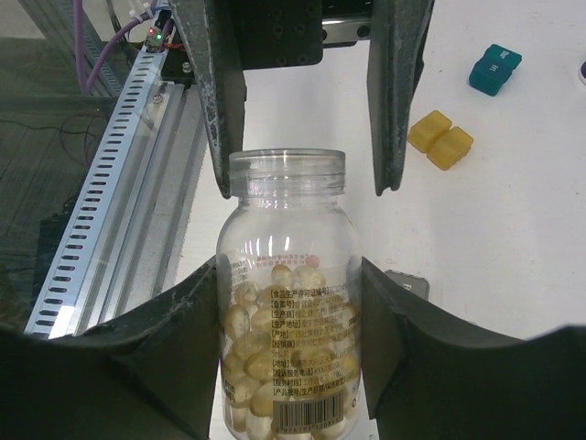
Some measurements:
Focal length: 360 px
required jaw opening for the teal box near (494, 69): 4.0 cm
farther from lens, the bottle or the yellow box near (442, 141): The yellow box
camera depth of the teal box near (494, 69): 41.6 cm
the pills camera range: 10.5 cm
